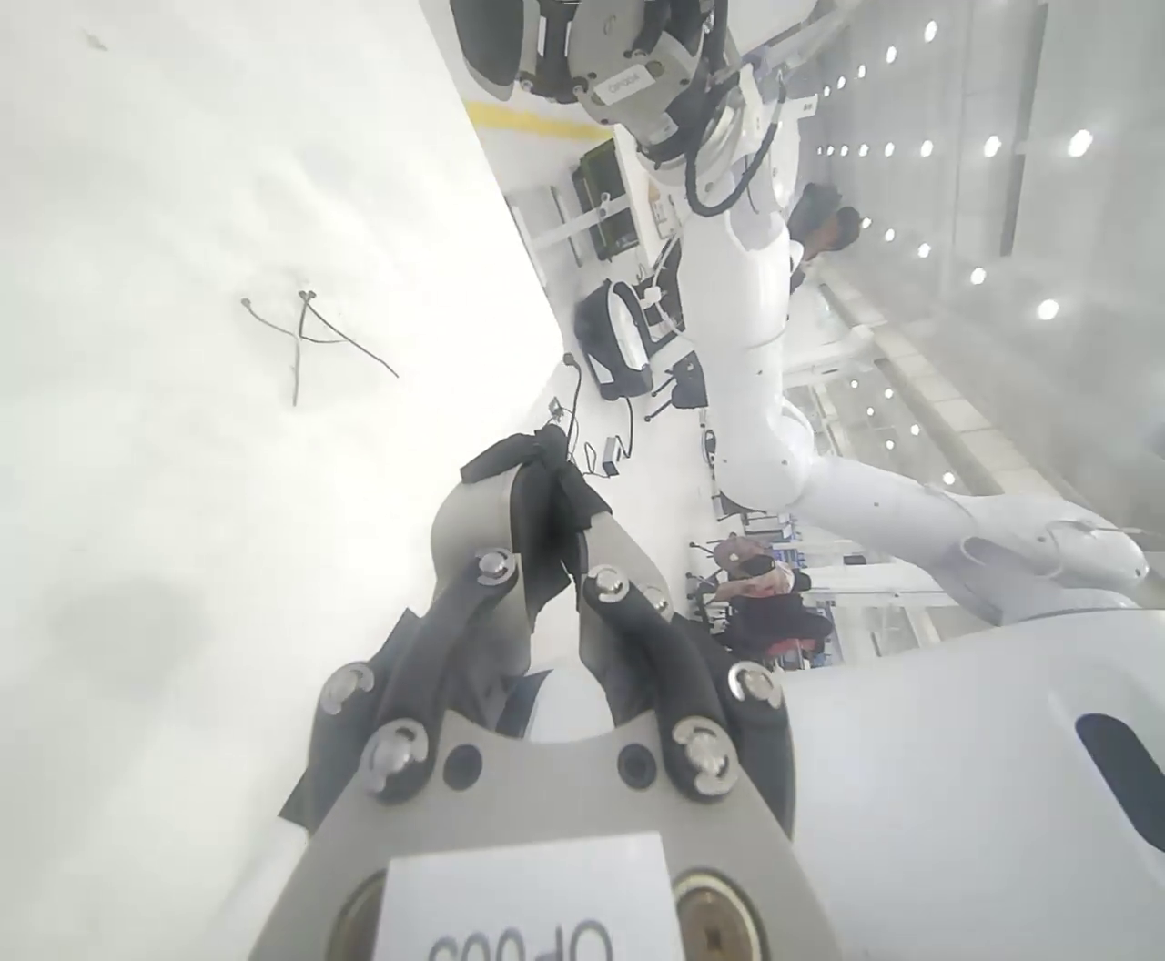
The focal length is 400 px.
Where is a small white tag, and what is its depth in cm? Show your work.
Pixel: (592, 899)
Opposite edges: (383, 896), (672, 896)
Span in pixels = 672 − 383 = 289 px
Actual span ≈ 3.4 cm
Depth = focal length × actual span ÷ span in pixels = 400 × 3.4 ÷ 289 = 4.7 cm
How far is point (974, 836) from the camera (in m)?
0.254
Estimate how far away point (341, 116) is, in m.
0.403
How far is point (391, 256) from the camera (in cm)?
43.3
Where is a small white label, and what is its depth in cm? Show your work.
Pixel: (629, 81)
Opposite edges: (599, 97), (648, 72)
Span in pixels = √((648 − 599)² + (97 − 72)²) = 55 px
Actual span ≈ 3.2 cm
Depth = focal length × actual span ÷ span in pixels = 400 × 3.2 ÷ 55 = 23.3 cm
